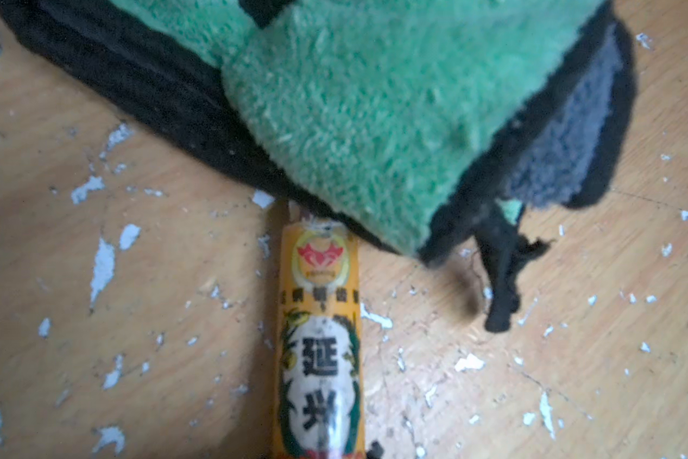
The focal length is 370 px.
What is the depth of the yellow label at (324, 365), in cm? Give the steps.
Actual span: about 1.9 cm
Opposite edges: (277, 367), (360, 365)
Apparent span = sqrt((360 - 277)^2 + (367 - 365)^2) = 83 px
Distance = focal length * actual span / apparent span = 370 * 1.9 / 83 = 8.5 cm
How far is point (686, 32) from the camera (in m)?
0.16
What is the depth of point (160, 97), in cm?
9.7
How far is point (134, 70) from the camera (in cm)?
9.6
